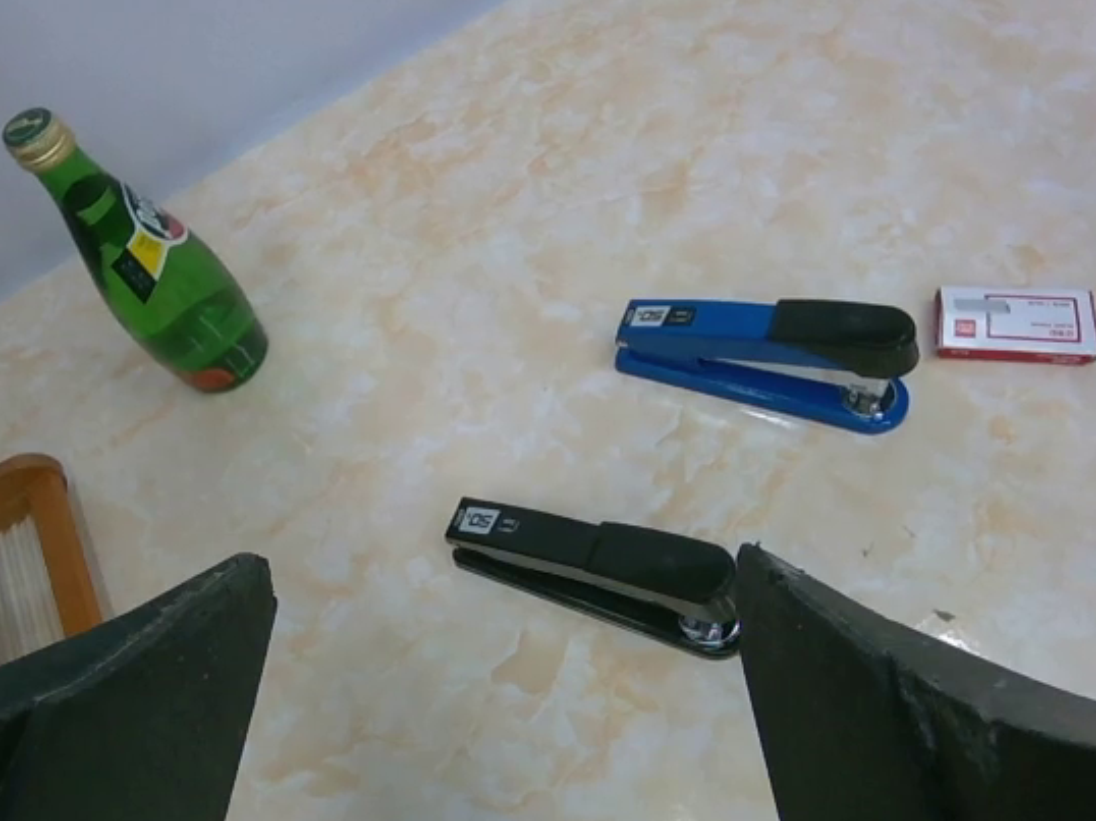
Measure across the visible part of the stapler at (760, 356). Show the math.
True span ≈ 14.1 cm
Edges: (619, 341), (904, 372)
Span in the image = √((904 − 619)² + (372 − 341)²) = 287 px
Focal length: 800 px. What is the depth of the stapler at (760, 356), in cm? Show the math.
Depth = focal length × true span ÷ span in the image = 800 × 14.1 ÷ 287 = 39.3 cm
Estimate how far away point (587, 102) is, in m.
0.559
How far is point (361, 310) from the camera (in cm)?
51.6
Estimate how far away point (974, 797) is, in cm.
7.1
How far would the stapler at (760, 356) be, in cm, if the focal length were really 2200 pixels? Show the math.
Depth = focal length × true span ÷ span in the image = 2200 × 14.1 ÷ 287 = 108.1 cm
